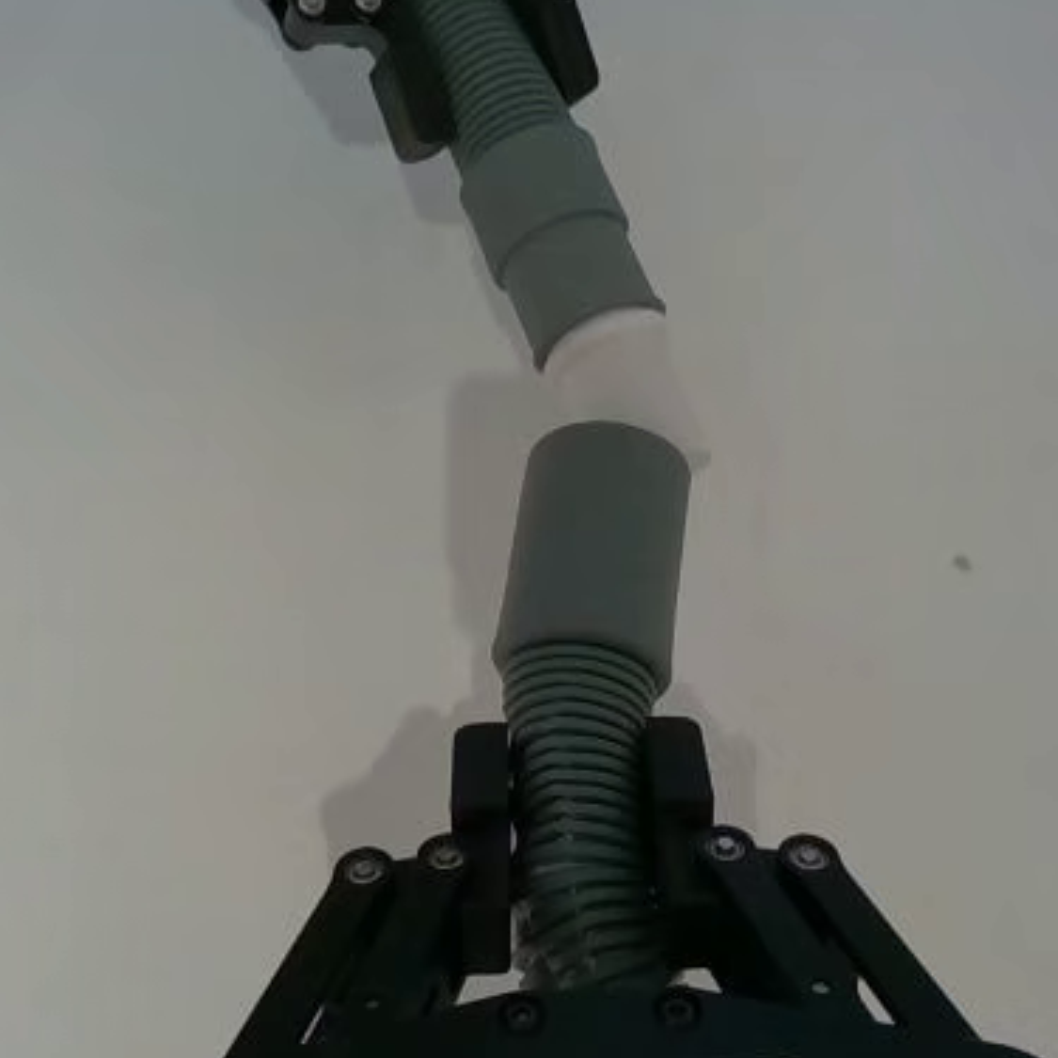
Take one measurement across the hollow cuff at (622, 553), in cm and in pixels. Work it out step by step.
Physical size ≈ 2.7 cm
Opposite edges: (514, 537), (681, 563)
Size in pixels = sqrt((681 - 514)^2 + (563 - 537)^2) = 169 px
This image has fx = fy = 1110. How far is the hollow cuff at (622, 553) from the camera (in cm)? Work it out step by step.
Distance from the camera = focal length * physical size / size in pixels = 1110 * 2.7 / 169 = 17.7 cm
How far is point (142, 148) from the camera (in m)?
0.25
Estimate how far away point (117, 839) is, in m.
0.21
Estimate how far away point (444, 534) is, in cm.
23.9
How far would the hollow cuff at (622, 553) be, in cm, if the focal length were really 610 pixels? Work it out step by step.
Distance from the camera = focal length * physical size / size in pixels = 610 * 2.7 / 169 = 9.7 cm
